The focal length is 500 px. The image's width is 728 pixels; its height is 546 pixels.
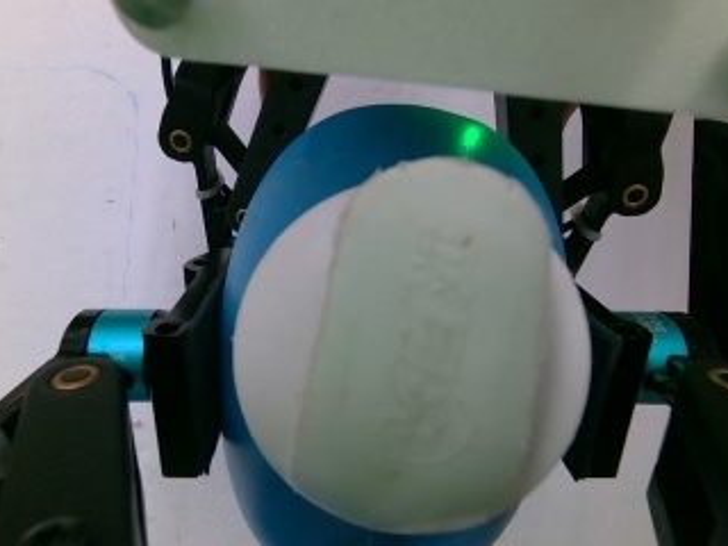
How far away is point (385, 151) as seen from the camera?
2.89 inches

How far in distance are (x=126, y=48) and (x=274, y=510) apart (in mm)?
280

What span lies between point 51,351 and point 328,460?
0.264 meters

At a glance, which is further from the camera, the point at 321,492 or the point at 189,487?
the point at 189,487

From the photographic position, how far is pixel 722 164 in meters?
0.391

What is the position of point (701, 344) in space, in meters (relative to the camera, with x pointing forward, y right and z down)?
(0.088, 0.058, 0.012)

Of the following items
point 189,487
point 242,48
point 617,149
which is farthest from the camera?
point 189,487

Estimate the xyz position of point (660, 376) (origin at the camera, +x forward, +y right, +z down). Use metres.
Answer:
(0.086, 0.050, 0.017)

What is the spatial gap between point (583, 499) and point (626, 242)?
137 mm

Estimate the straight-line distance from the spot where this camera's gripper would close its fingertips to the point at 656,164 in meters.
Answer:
0.072

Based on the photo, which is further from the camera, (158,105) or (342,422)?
(158,105)

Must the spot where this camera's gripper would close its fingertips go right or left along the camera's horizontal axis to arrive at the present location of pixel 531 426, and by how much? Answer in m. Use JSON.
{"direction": "right", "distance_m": 0.019}

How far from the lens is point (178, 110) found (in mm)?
123

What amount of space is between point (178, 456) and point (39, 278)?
0.783ft

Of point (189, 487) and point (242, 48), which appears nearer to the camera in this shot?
point (242, 48)

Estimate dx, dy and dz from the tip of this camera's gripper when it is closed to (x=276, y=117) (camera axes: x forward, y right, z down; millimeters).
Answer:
(16, -25, -49)

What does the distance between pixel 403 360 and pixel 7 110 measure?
313mm

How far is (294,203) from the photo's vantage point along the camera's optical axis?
75mm

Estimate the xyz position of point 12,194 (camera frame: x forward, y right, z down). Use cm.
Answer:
(26.5, -19.9, -4.5)

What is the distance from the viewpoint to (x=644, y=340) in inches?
3.20

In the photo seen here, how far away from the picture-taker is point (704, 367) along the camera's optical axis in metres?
0.078

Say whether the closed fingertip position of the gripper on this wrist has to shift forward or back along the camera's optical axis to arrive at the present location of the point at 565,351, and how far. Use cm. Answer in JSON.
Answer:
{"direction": "back", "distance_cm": 4.7}

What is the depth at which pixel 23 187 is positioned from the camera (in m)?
0.266

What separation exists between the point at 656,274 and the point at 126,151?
295 mm

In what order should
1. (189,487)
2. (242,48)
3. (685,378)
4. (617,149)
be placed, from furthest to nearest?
(189,487) → (617,149) → (685,378) → (242,48)

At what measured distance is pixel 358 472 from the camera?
0.198 feet

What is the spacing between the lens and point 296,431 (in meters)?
0.061
